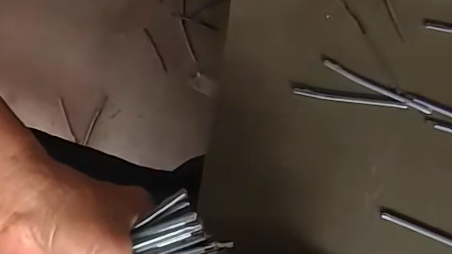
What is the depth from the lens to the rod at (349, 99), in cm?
46.5
